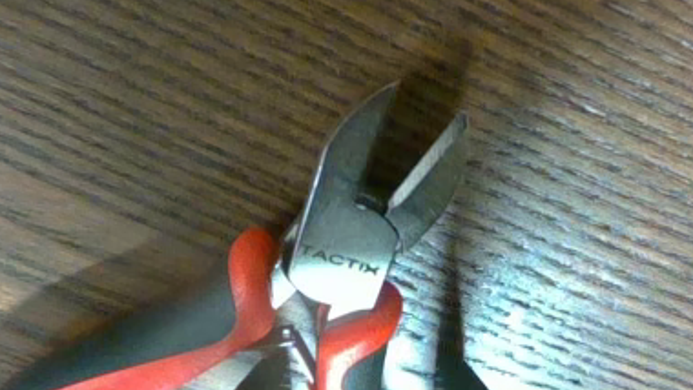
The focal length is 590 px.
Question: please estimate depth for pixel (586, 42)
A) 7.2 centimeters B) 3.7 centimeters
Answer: A

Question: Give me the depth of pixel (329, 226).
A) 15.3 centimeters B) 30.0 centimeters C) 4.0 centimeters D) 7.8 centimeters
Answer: D

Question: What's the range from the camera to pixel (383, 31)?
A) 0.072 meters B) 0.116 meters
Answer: A

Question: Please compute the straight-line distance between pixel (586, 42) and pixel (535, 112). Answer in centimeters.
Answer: 1.1 centimeters

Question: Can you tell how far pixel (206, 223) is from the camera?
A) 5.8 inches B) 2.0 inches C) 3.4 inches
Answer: C

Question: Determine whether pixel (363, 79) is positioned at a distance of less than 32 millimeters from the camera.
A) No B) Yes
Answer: A

